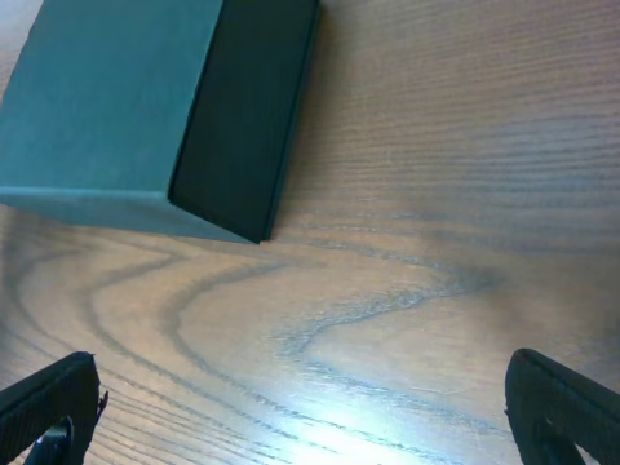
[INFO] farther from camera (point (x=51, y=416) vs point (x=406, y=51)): point (x=406, y=51)
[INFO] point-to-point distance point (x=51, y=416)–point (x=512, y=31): 0.25 m
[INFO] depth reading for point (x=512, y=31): 0.22 m
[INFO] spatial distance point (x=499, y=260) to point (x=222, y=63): 0.16 m
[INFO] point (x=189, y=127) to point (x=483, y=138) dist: 0.14 m
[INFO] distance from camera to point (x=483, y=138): 0.21 m
